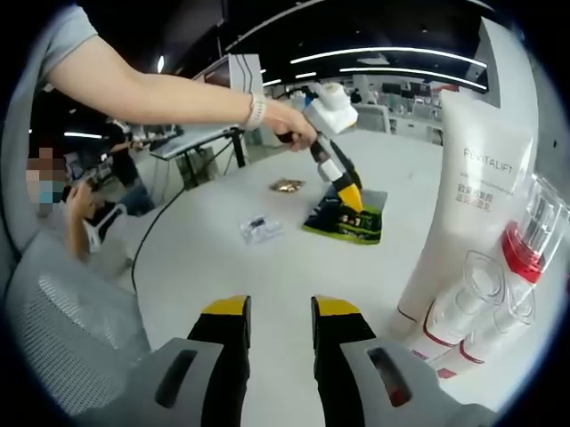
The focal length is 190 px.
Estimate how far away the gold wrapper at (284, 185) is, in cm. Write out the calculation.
Real size ≈ 7.2 cm
Opposite edges: (270, 185), (302, 185)
Size in pixels = 302 - 270 = 32 px
Distance from the camera = focal length × real size / size in pixels = 190 × 7.2 / 32 = 42.8 cm
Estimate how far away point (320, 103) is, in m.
0.243
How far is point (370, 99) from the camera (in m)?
3.955
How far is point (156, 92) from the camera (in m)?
0.170
